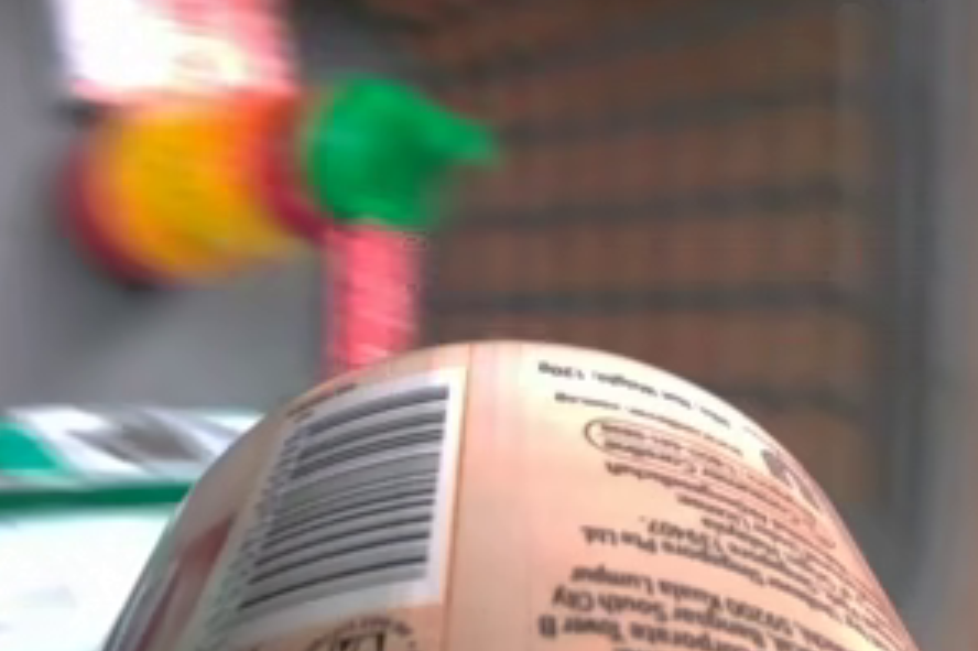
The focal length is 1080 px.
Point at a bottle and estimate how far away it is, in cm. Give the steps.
Pixel: (219, 176)
Edge pixels: (269, 93), (290, 250)
Span in the image = sqrt((290 - 269)^2 + (250 - 93)^2) = 158 px
Actual span: about 4.5 cm
Depth = focal length * actual span / span in the image = 1080 * 4.5 / 158 = 30.8 cm
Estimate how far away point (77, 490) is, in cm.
30.7
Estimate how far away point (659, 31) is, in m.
0.39
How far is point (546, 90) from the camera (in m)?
0.43
